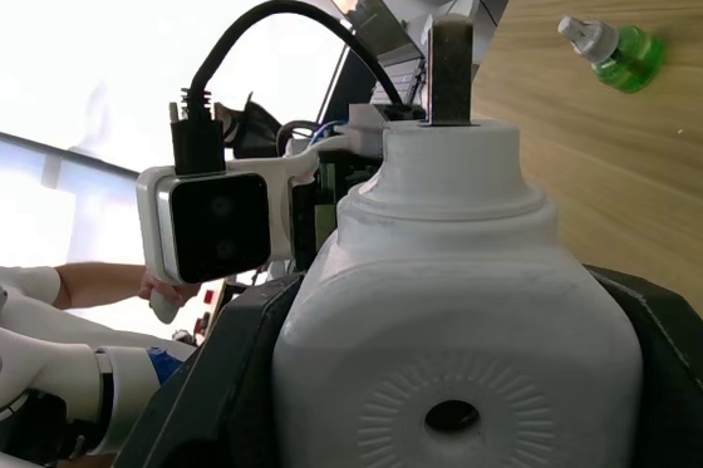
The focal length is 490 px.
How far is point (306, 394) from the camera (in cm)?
7.1
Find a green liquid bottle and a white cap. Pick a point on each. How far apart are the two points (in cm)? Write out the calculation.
Green liquid bottle: at (625, 55), depth ≈ 36.8 cm
White cap: at (594, 40), depth ≈ 36.5 cm
Gap in the image plane ≈ 2.7 cm
Depth gap = 36.8 − 36.5 = 0.3 cm
Straight-line distance = √(gap in the image plane² + depth gap²) = √(2.7² + 0.3²) = 2.7 cm
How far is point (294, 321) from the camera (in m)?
0.071
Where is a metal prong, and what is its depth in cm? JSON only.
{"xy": [457, 45], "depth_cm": 8.0}
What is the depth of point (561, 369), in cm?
6.9
